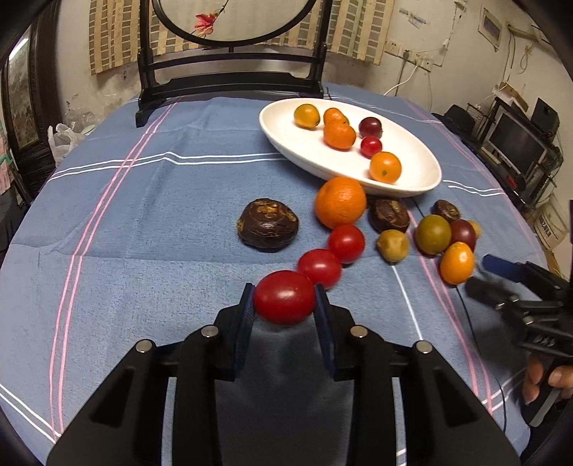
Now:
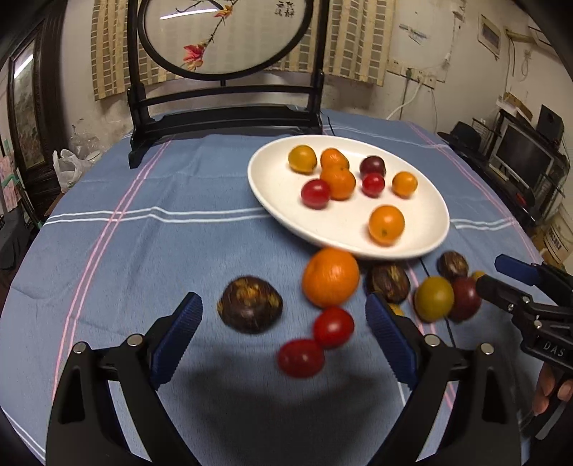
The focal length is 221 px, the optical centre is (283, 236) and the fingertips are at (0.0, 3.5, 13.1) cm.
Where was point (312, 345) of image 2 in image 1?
[329, 254]
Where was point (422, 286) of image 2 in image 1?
[420, 219]
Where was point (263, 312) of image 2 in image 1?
[283, 224]
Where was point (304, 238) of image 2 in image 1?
[314, 173]
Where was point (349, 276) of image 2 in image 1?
[358, 197]
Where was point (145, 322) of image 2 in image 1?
[161, 246]
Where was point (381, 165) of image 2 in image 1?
[378, 126]
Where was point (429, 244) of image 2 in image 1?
[424, 186]
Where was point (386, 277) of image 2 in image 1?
[388, 207]
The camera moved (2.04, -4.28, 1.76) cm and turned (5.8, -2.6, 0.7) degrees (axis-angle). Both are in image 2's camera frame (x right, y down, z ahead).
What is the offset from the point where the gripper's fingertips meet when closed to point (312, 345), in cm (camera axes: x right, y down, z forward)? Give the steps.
In image 1: (329, 254)
Lens distortion: too large to triangulate
Estimated depth ≈ 12.5 cm
Right of the camera ≈ 1.8 cm
Down from the camera ≈ 6.8 cm
From the fingertips = (right, down, depth) - fingertips = (1.8, 6.8, 12.5) - (0.0, 3.5, 13.1) = (1.8, 3.3, -0.6) cm
Would the fingertips close on that exact spot? no
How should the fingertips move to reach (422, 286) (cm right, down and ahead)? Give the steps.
In image 1: (420, 219)
Lens distortion: too large to triangulate
Estimated depth ≈ 15.8 cm
Right of the camera ≈ 11.9 cm
Down from the camera ≈ 4.3 cm
From the fingertips = (right, down, depth) - fingertips = (11.9, 4.3, 15.8) - (0.0, 3.5, 13.1) = (11.9, 0.8, 2.7) cm
Would the fingertips close on that exact spot? no
